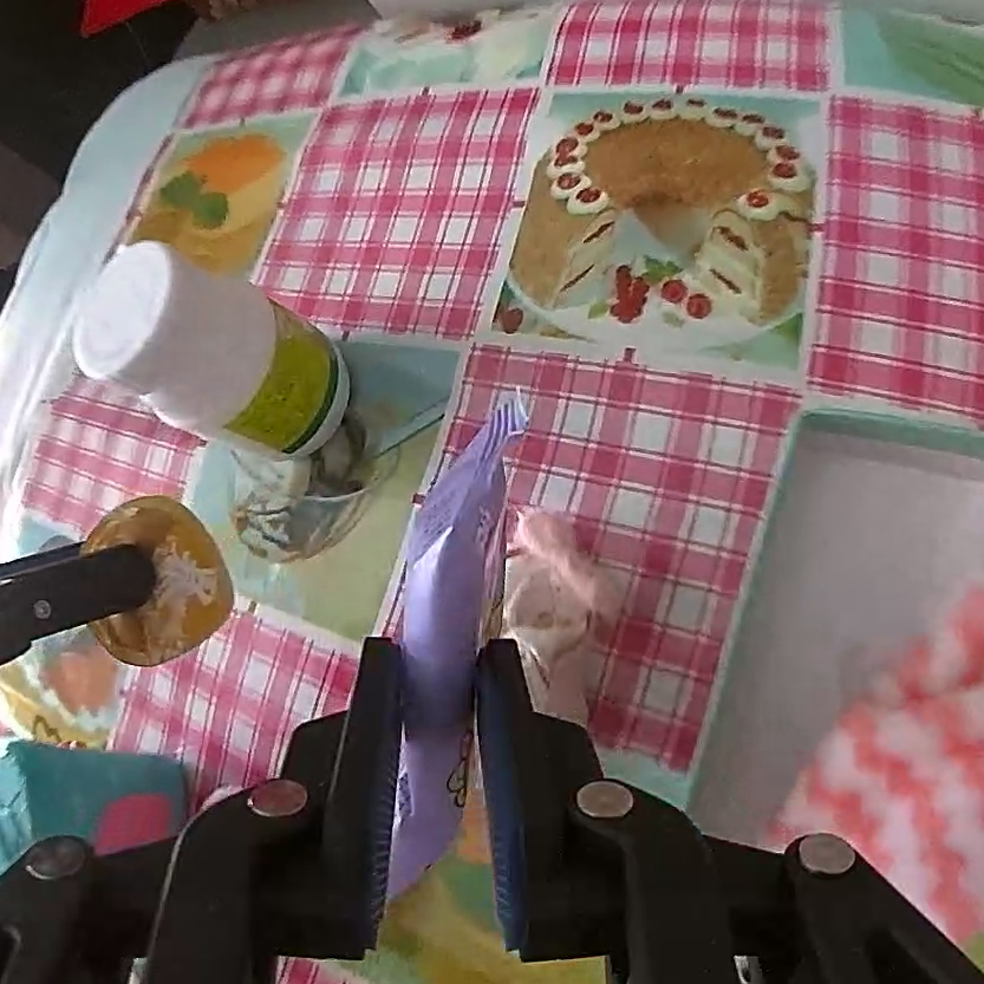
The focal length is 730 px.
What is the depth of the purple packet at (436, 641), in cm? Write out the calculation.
Physical span ≈ 1.3 cm
Opposite edges: (401, 636), (479, 649)
Span in the image = √((479 - 401)² + (649 - 636)²) = 79 px
Depth = focal length × physical span / span in the image = 730 × 1.3 / 79 = 12.0 cm
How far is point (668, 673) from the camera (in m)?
0.206
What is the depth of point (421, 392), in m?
0.276
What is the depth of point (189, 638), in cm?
20.5
